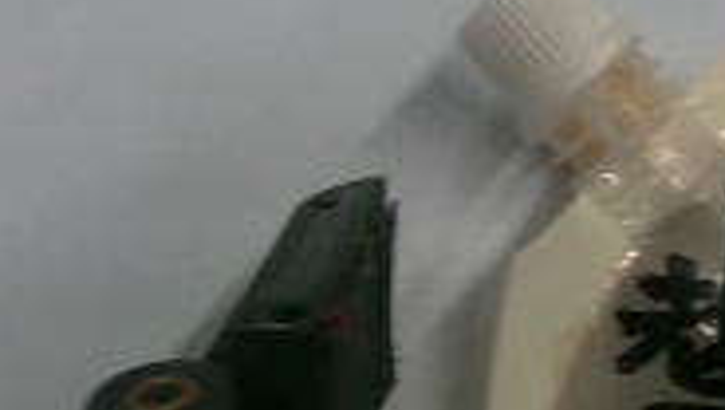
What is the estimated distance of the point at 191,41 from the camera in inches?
5.42

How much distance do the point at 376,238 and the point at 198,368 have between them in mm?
28

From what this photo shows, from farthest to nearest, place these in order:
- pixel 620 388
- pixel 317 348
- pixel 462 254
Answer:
pixel 462 254 → pixel 620 388 → pixel 317 348

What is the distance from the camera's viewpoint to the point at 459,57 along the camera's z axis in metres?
0.136

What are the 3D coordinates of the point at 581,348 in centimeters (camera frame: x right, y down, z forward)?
(2.6, 1.7, 9.9)

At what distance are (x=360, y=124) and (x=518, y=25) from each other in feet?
0.099

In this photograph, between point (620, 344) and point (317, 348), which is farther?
point (620, 344)

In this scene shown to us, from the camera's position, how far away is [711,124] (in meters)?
0.106

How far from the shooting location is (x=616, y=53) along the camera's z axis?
108 millimetres

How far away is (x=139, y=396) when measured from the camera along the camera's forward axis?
70 millimetres

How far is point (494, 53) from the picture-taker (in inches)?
4.45

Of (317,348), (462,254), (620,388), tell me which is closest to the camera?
(317,348)

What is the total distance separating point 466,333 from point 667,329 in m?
0.027

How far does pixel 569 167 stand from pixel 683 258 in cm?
1.9

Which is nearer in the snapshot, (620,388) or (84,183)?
(620,388)

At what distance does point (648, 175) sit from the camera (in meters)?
0.108

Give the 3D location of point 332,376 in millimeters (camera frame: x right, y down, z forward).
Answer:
(-2, 14, 72)

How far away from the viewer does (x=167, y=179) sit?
0.125m

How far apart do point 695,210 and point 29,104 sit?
9.5 cm

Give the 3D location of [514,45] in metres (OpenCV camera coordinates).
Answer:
(0.020, -0.021, 0.111)

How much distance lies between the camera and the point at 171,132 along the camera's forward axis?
0.129m

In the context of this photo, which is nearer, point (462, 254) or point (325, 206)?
point (325, 206)

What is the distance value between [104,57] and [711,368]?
9.8 cm
